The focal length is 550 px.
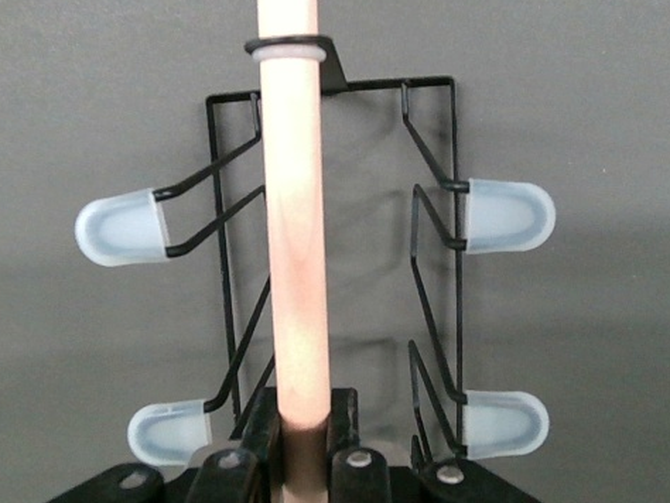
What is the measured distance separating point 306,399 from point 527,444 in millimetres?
75

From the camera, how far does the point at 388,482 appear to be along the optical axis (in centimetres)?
11.2

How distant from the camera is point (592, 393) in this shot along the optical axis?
0.329 metres

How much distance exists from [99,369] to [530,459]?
27.2cm

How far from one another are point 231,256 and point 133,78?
11.0cm

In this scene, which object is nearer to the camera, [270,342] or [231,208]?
[231,208]

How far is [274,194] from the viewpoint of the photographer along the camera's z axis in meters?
0.129

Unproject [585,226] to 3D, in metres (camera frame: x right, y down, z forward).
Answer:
(0.141, -0.014, 0.304)

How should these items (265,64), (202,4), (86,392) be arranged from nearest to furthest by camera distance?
1. (265,64)
2. (202,4)
3. (86,392)

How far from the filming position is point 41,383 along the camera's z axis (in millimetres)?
340

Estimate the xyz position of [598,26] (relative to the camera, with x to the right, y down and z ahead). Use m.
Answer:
(0.137, -0.117, 0.278)

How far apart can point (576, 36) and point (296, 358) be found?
241mm

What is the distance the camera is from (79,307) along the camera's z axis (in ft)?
1.072

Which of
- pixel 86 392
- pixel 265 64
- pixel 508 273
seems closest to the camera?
pixel 265 64

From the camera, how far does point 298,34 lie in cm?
12.1

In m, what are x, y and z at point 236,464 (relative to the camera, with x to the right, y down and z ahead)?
(-0.021, 0.046, 0.119)

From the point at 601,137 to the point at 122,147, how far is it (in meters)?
0.262

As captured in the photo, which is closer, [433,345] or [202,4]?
[202,4]

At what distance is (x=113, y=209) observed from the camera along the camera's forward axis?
0.495ft

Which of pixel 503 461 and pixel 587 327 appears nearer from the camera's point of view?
pixel 587 327

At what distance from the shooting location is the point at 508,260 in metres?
0.311

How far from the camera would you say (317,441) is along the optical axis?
0.140m

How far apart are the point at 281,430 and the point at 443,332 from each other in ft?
0.640
